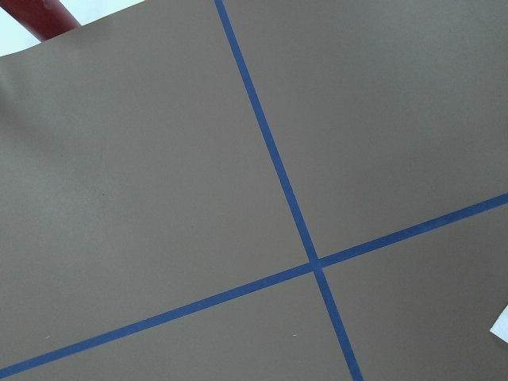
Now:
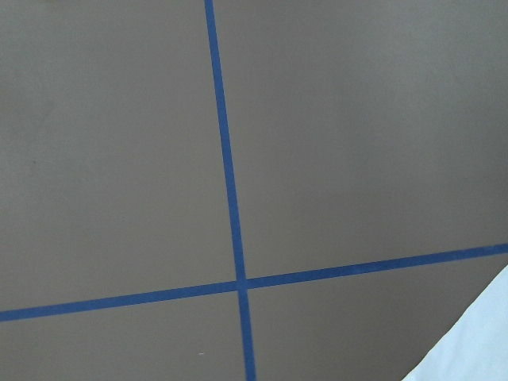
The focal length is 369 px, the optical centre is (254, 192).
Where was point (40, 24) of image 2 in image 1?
[78, 70]
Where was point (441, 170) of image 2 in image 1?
[486, 114]
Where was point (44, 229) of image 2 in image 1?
[126, 252]
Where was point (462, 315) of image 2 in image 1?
out of view
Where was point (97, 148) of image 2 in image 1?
[154, 169]
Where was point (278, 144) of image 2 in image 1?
[319, 127]
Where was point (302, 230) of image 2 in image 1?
[362, 202]
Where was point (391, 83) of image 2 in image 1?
[415, 42]
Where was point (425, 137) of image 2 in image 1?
[462, 86]
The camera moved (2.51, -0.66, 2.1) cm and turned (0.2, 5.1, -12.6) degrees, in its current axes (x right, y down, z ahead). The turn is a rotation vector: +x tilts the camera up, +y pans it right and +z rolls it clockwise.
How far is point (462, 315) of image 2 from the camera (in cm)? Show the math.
Same point in image 1: out of view, so can't triangulate
Estimated depth: about 37.2 cm
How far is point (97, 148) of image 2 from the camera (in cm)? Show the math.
Same point in image 1: (154, 169)
Lens distortion: small
Without the rotation = (154, 169) rotated by (-0.2, -5.1, 12.6) degrees = (126, 144)
Disparity in x = 126 - 97 = 29 px
Pixels from centre = 126 - 254 = -128 px
Depth = (focal length * move right - pixels from centre * move ahead) / disparity = (369 * 2.51 - (-128) * 2.1) / 29 = (926.19 - (-268.8)) / 29 = 1194.99 / 29 = 41.2 cm
